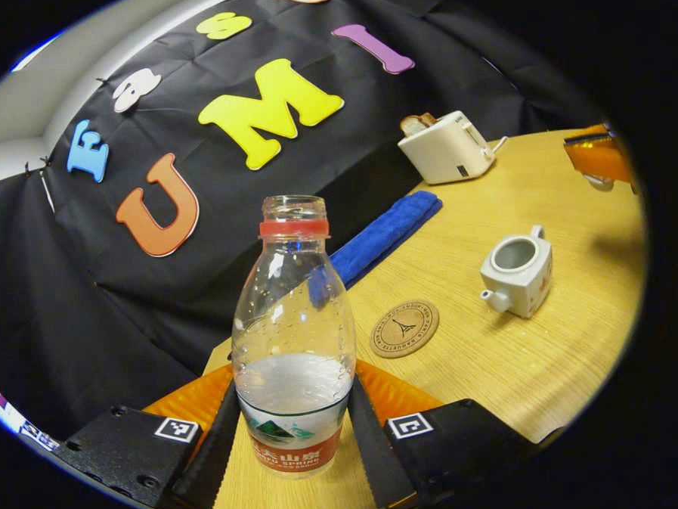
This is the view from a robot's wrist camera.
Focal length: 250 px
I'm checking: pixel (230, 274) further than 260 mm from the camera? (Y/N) Y
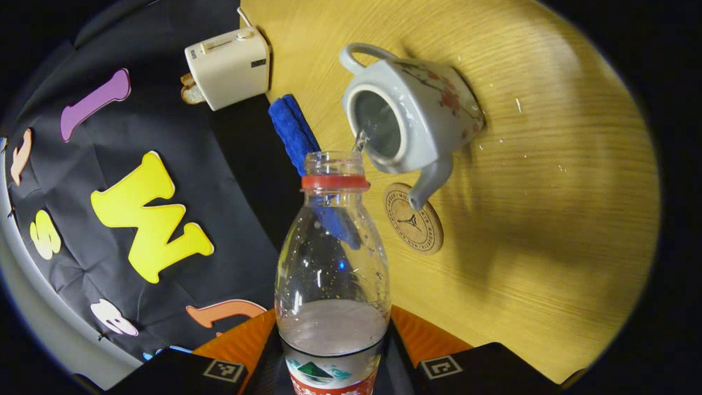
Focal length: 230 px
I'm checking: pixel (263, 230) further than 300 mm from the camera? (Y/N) Y
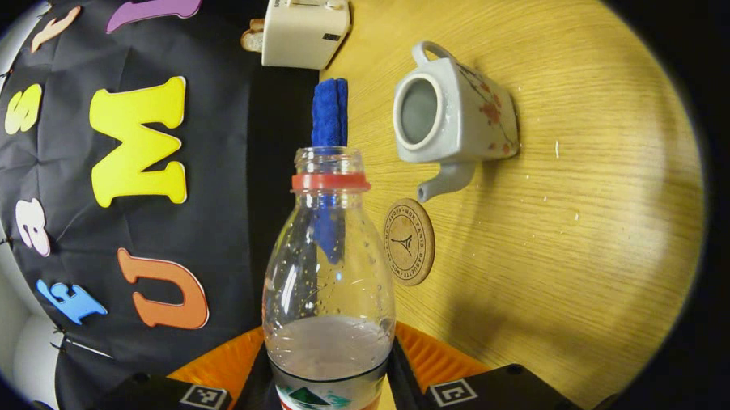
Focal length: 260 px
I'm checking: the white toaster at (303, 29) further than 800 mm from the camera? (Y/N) N
